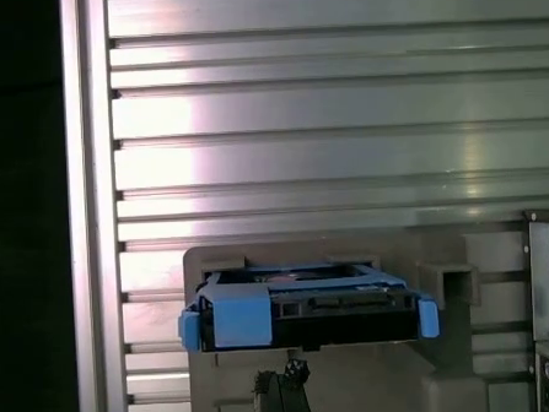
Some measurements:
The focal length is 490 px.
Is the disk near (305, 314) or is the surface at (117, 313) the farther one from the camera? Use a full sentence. Of the disk near (305, 314) and the surface at (117, 313), the camera is farther from the surface at (117, 313).
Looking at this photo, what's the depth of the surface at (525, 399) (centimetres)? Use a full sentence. The camera sees the surface at (525, 399) at a depth of 38.8cm.
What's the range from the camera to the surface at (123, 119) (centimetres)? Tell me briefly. The surface at (123, 119) appears at a camera distance of 37.2cm.
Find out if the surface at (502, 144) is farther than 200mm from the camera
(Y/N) Y
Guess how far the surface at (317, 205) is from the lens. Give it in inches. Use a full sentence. The distance between the lens and the surface at (317, 205) is 15.0in.
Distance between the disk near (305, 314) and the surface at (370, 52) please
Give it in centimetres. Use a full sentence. The Euclidean distance from the disk near (305, 314) to the surface at (370, 52) measures 24.0cm.
